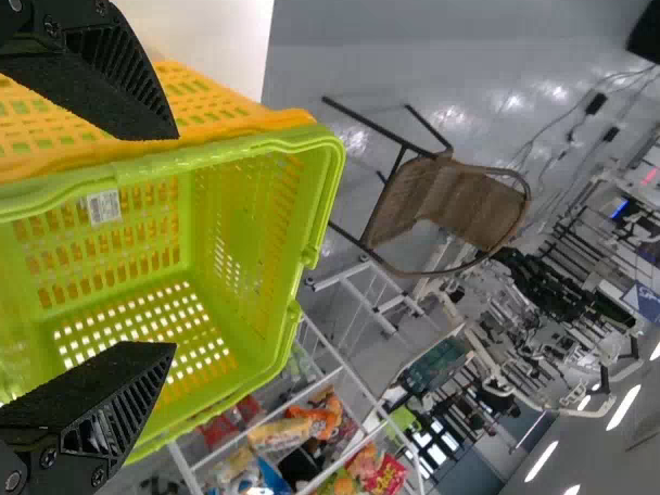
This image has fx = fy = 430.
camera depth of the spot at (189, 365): 50.5 centimeters
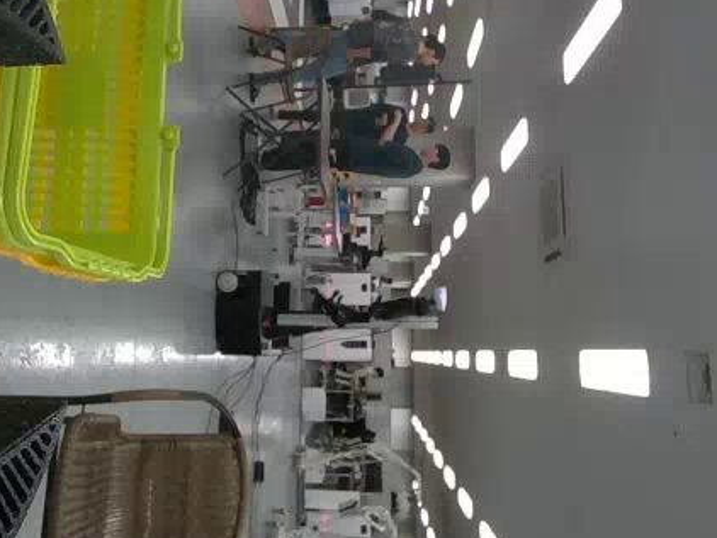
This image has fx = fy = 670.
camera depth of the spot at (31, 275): 208.4 centimeters
